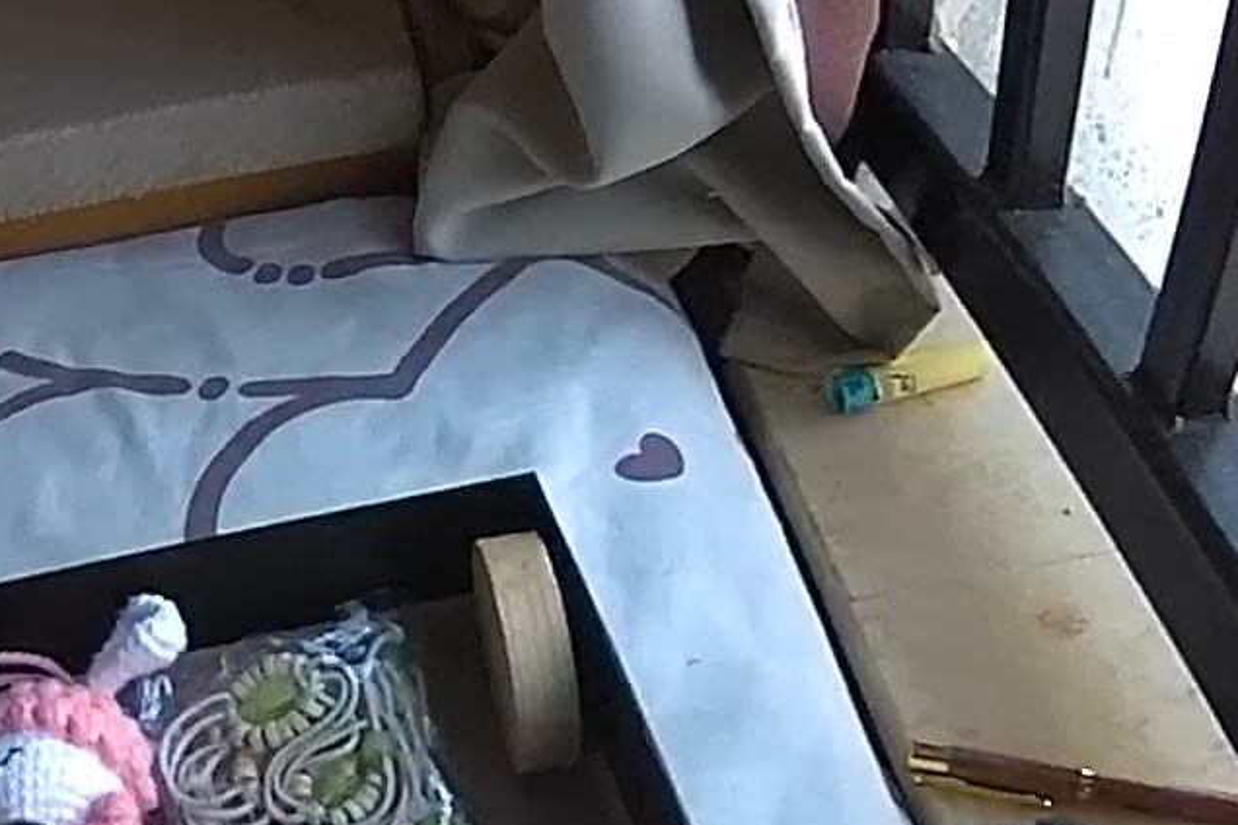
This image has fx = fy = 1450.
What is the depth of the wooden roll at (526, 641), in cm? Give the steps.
Actual span ≈ 6.6 cm
Edges: (505, 535), (554, 774)
Span in pixels = √((554 − 505)² + (774 − 535)²) = 244 px
Depth = focal length × actual span ÷ span in pixels = 1450 × 6.6 ÷ 244 = 39.2 cm
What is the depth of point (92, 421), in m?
0.538
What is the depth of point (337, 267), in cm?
60.7
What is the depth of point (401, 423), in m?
0.531
